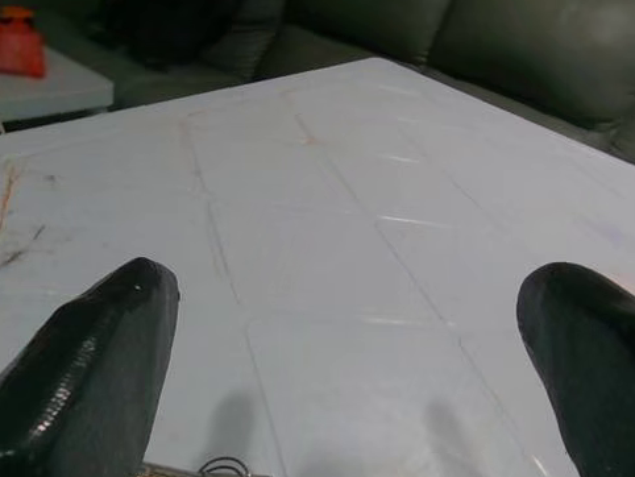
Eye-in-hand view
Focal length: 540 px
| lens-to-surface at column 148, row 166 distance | 0.351 m |
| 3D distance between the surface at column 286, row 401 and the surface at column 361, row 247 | 0.139 m |
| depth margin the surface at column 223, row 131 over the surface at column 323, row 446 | 0.233 m |
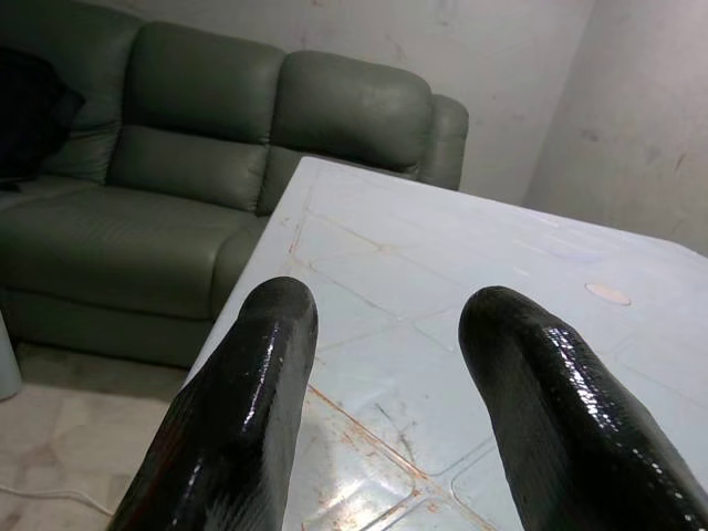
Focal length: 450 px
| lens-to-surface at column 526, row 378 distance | 0.074 m |
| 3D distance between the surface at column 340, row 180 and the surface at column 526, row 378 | 0.664 m |
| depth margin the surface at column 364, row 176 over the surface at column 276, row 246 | 0.343 m |
